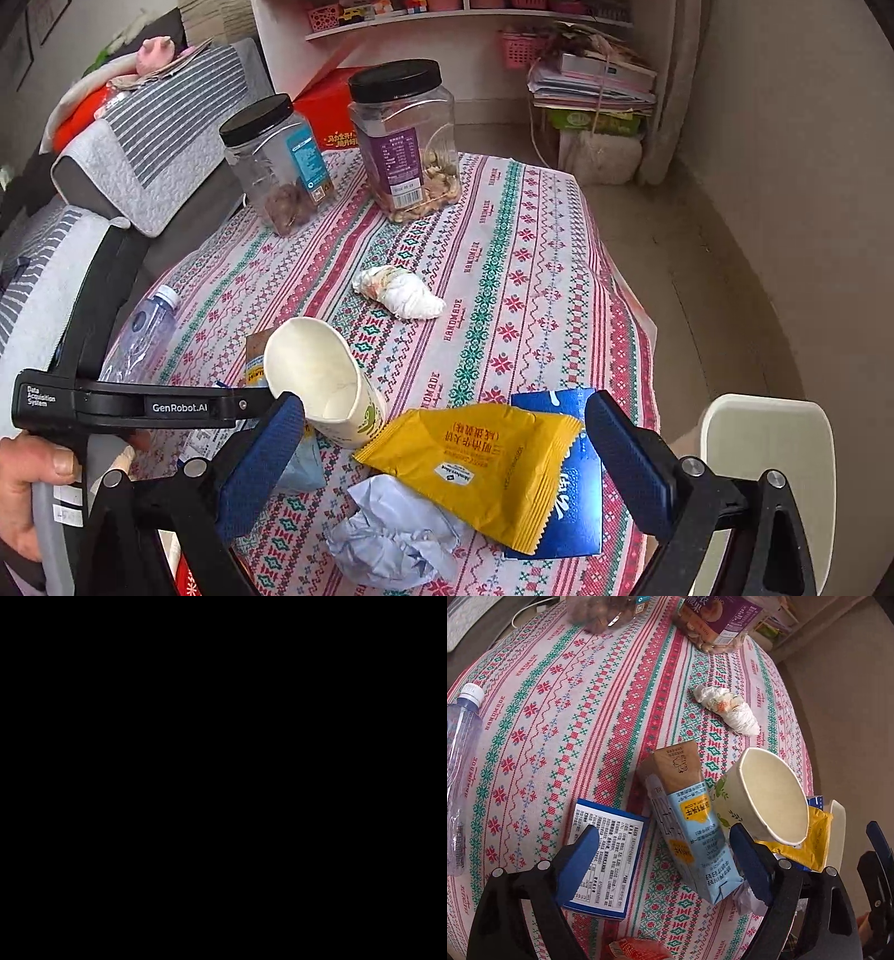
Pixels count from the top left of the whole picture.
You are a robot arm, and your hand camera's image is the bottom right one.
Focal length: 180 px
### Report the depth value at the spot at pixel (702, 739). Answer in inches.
About 7.6 in.

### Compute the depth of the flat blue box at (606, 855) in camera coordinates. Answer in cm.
About 12.4 cm.

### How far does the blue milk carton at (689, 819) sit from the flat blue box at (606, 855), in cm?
About 7.0 cm.

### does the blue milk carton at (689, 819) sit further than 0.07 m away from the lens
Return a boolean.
True

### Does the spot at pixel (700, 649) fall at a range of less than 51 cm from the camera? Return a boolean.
True

